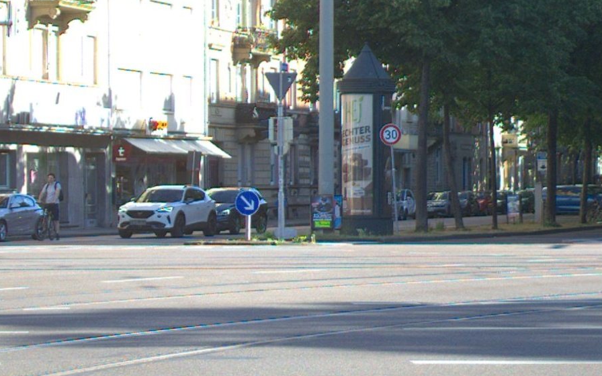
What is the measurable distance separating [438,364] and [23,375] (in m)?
3.10

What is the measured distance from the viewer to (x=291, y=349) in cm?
1802

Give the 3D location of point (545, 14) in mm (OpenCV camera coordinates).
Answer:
(7329, -5156, 68865)

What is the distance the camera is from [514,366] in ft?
55.1

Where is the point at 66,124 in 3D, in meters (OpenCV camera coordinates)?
(-8.06, -2.15, 79.05)

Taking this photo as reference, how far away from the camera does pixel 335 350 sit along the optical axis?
18.0 m

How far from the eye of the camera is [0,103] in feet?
251

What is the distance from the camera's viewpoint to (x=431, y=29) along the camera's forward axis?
67.4 meters

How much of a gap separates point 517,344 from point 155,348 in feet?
9.95

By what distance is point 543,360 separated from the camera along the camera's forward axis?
17.3 meters

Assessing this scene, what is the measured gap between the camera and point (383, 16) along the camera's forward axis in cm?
6852

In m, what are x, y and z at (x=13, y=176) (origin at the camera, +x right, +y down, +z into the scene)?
(-9.67, -0.38, 77.39)

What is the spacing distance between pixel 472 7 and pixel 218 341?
52.4m

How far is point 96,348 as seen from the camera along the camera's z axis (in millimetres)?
18036

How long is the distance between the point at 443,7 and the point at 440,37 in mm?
879

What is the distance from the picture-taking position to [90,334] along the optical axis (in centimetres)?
1961
